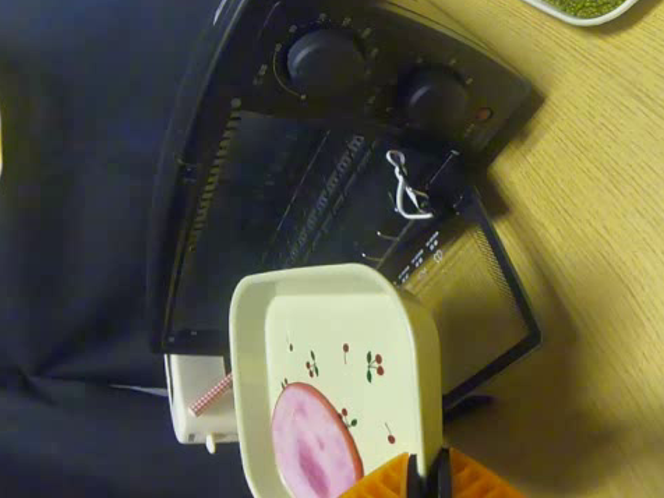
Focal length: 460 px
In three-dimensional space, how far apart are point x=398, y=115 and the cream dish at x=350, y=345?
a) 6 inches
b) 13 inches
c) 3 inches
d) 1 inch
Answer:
a) 6 inches
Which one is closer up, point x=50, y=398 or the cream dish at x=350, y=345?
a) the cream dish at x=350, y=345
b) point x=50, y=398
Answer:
a) the cream dish at x=350, y=345
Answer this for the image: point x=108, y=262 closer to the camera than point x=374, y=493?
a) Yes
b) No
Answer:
b) No
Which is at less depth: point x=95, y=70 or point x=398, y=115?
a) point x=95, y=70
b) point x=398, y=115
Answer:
b) point x=398, y=115
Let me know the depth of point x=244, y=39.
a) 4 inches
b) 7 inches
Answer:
b) 7 inches
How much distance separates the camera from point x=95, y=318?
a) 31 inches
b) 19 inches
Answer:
a) 31 inches
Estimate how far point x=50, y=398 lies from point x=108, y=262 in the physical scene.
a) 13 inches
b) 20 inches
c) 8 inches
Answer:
b) 20 inches
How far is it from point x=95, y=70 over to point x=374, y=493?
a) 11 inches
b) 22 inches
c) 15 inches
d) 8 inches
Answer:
b) 22 inches
